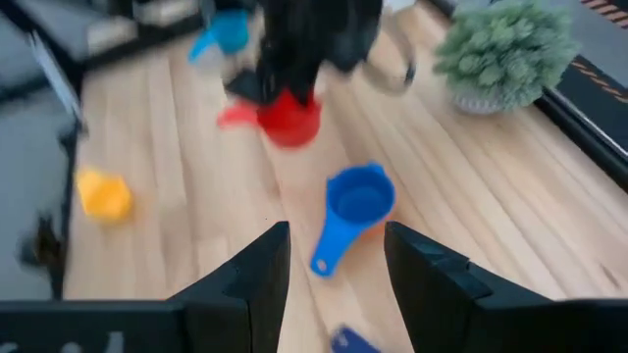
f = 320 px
Question: How would the gripper need to translate, in its own coordinates, for its tips to touch the green spiky plant located at (506,52) (inches)?
Answer: right by 8.7 inches, up by 2.6 inches and forward by 12.0 inches

Question: is the blue measuring cup located at (360,189) more right than the gripper fingers
Yes or no?
Answer: yes

Question: Estimate depth: the blue measuring cup located at (360,189). [inches]
Answer: 16.4 inches

